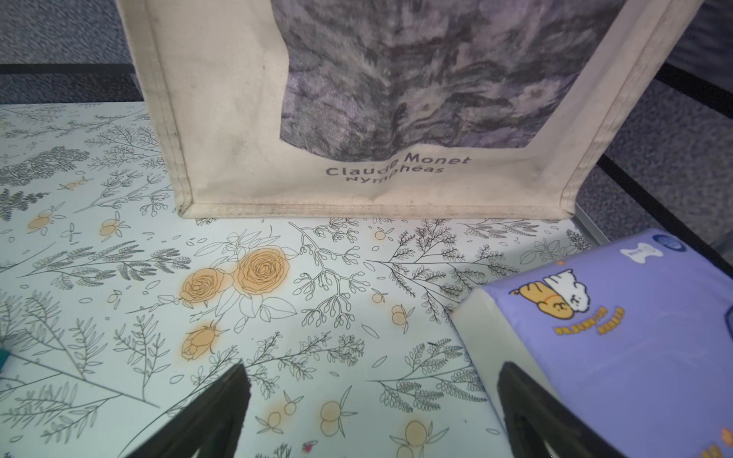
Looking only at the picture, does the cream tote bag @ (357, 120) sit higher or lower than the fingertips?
higher
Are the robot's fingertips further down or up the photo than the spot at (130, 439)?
up
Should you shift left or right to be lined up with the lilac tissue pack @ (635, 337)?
right
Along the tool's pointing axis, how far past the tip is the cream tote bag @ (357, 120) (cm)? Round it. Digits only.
10
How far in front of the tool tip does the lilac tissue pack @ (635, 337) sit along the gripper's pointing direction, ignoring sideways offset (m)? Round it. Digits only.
0.02
